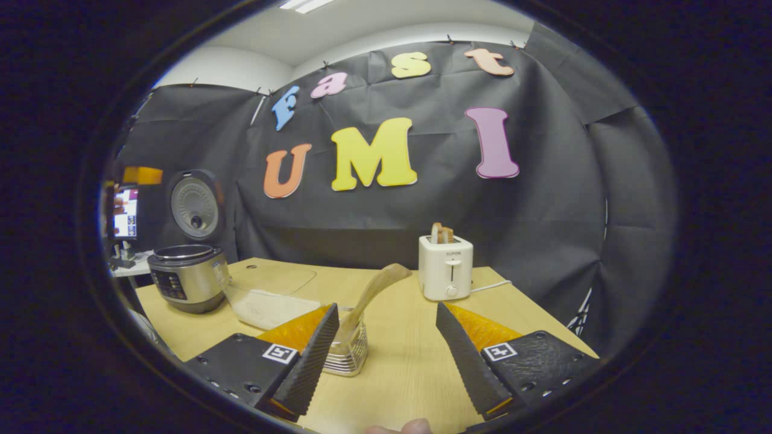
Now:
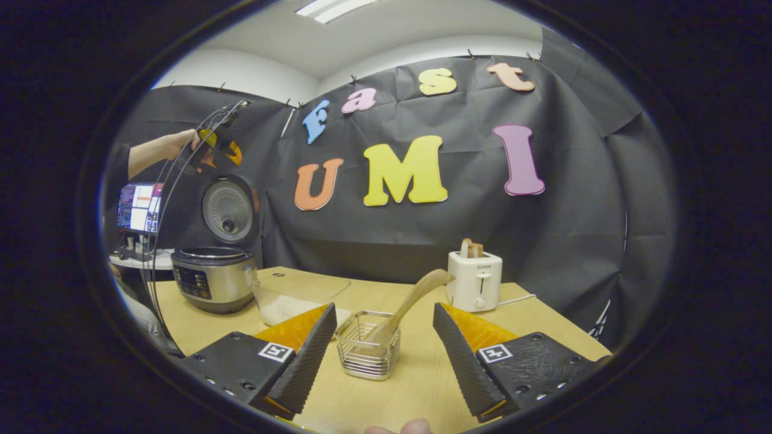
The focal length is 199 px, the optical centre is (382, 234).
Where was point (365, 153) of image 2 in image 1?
[333, 137]
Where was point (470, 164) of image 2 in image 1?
[441, 147]
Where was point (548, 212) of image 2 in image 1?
[523, 196]
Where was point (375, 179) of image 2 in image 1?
[343, 163]
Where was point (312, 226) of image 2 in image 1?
[282, 214]
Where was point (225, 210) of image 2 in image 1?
[192, 207]
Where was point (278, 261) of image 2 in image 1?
[253, 251]
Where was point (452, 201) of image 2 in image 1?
[421, 183]
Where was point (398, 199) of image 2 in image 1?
[366, 182]
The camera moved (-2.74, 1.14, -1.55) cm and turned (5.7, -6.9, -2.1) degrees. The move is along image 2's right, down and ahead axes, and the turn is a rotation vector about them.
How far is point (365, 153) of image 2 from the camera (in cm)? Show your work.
Match in image 1: (333, 137)
Lens distortion: too large to triangulate
Estimated depth ≈ 84.2 cm
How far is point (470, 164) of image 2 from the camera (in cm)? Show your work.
Match in image 1: (441, 147)
Lens distortion: too large to triangulate
Estimated depth ≈ 62.7 cm
